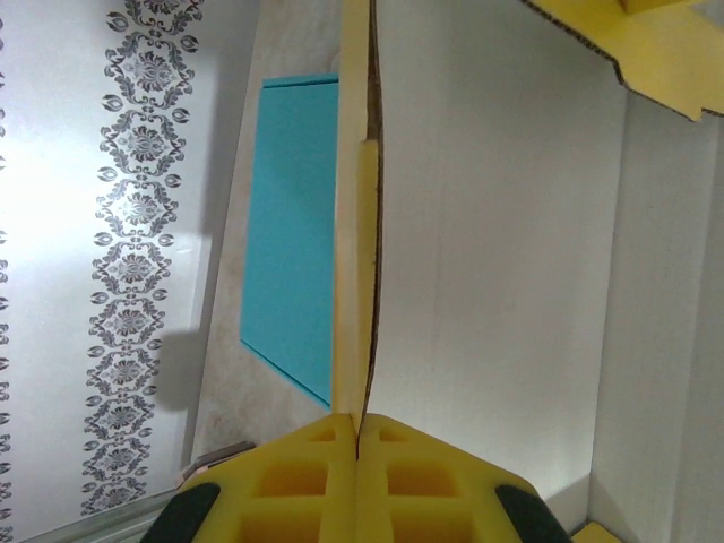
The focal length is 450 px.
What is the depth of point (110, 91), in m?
0.355
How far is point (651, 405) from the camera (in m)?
0.170
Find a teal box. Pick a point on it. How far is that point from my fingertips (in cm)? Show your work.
Where the fingertips would meet: at (358, 437), depth ≈ 9.4 cm
Teal box: at (287, 296), depth ≈ 30.1 cm
Forward = object depth - fingertip depth = 30.1 - 9.4 = 20.7 cm
Right of the fingertips ≈ -4.6 cm
Down from the fingertips ≈ -2.0 cm
Straight-line distance = sqrt(forward^2 + right^2 + down^2) = sqrt(20.7^2 + (-4.6)^2 + (-2.0)^2) = 21.3 cm
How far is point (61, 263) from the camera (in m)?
0.387
